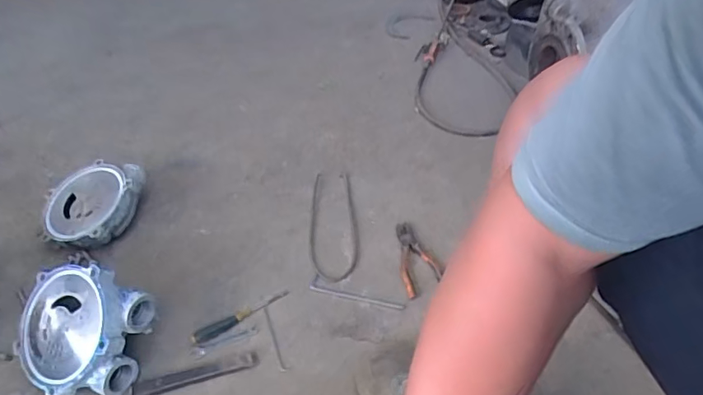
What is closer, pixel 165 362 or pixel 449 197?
pixel 165 362

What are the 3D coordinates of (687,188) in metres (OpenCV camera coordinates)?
(0.183, -0.005, 0.283)

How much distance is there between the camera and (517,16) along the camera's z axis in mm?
1498

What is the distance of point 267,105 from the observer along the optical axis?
137.3cm

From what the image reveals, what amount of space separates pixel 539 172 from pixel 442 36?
1237 mm

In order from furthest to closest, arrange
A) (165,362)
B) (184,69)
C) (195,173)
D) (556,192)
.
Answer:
(184,69), (195,173), (165,362), (556,192)

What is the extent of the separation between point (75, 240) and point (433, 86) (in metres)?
0.93

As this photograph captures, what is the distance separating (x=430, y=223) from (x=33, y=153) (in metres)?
1.03

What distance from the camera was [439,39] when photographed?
57.79 inches

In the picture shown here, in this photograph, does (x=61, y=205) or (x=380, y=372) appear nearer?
(x=380, y=372)

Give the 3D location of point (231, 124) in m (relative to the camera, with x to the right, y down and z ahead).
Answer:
(-0.323, -0.196, 1.362)

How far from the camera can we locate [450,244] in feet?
3.34

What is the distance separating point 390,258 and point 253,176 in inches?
15.23

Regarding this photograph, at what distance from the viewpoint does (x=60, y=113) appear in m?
1.31

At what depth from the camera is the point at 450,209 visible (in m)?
1.06

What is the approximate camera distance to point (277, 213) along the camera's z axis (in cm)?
108.5

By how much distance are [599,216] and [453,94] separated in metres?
1.07

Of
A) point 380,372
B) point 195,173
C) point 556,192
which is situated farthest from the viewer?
point 195,173

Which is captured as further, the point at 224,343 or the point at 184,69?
the point at 184,69

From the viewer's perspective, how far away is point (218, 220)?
1079 mm

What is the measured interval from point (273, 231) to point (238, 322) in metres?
0.22

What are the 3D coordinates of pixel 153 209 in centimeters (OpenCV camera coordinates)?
(-43.6, 2.6, 110.1)

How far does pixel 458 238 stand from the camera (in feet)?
3.37
